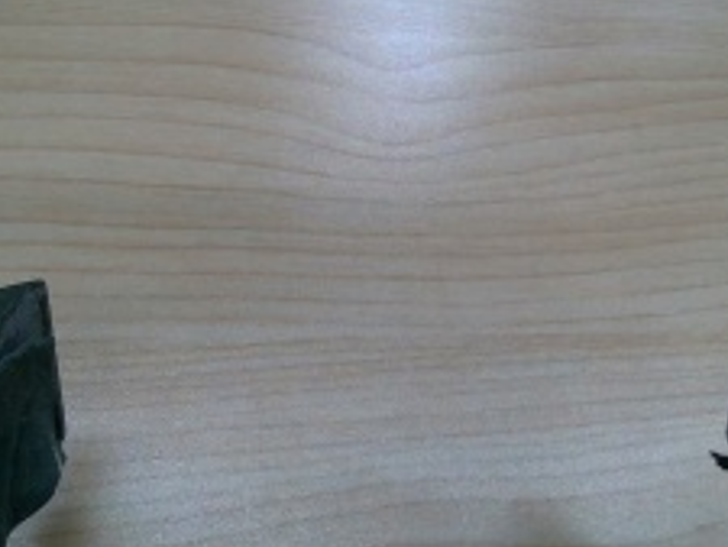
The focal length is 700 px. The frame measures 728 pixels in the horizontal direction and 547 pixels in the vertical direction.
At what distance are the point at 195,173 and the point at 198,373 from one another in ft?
0.145

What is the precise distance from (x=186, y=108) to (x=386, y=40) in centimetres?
5.4

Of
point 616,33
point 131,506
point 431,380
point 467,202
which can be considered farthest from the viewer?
point 616,33

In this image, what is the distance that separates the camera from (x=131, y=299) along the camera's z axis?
0.120 m

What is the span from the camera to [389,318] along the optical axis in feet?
0.417

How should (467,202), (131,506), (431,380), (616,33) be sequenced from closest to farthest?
(131,506)
(431,380)
(467,202)
(616,33)

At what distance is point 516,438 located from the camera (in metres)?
0.118

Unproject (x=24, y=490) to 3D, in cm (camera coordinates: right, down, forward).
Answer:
(-4.0, 2.6, 8.0)

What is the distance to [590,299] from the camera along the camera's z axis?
0.453 ft

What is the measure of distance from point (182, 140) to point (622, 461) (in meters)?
0.103

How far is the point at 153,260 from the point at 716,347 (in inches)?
4.21

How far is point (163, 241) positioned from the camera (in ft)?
0.420

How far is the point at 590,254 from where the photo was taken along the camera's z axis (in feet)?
0.476

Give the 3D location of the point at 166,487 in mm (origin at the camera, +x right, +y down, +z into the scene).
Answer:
(-30, 32, 103)

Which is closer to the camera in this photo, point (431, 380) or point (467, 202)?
point (431, 380)

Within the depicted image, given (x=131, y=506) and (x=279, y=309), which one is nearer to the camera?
(x=131, y=506)

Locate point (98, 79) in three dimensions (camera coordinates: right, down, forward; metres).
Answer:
(-0.057, -0.042, 0.149)

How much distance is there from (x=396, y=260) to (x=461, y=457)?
40 mm

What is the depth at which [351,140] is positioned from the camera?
0.496 ft

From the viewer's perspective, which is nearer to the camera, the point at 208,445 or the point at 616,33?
the point at 208,445

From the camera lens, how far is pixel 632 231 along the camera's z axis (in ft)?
0.495

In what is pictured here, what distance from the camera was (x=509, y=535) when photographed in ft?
0.356

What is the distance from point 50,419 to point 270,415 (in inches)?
1.49
